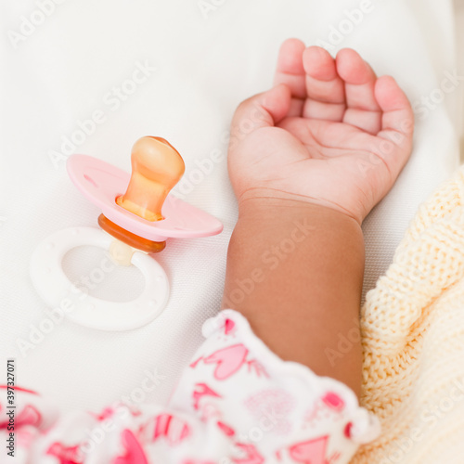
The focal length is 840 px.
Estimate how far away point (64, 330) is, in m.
0.22
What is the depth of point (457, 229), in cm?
21.5
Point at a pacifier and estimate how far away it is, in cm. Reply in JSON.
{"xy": [122, 233], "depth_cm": 22.1}
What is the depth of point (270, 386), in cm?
19.6
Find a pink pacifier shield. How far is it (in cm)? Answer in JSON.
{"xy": [115, 186], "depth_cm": 23.3}
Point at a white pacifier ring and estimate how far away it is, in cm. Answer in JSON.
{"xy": [85, 302], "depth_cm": 21.8}
